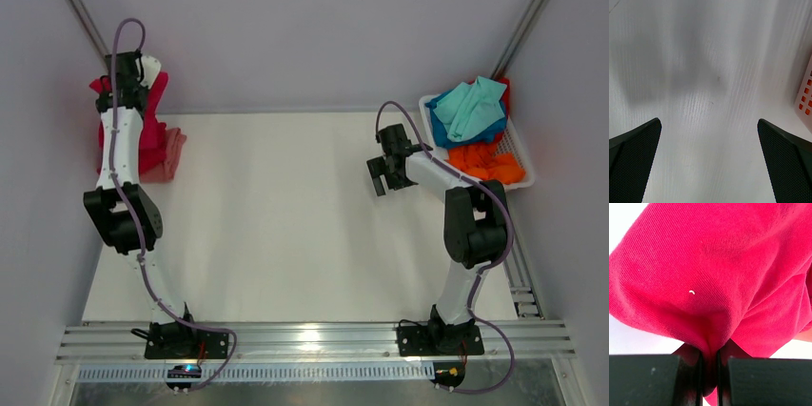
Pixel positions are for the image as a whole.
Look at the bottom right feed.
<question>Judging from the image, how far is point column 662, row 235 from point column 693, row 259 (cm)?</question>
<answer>Estimated: 1.9 centimetres.</answer>
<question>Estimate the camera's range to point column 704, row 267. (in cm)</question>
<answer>Depth: 8.7 centimetres.</answer>
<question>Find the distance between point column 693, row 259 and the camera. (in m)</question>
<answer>0.085 metres.</answer>
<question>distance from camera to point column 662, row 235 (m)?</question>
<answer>0.080 metres from the camera.</answer>
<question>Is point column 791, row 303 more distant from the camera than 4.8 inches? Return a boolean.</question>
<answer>true</answer>
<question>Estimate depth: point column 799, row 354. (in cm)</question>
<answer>Approximately 33.5 centimetres.</answer>
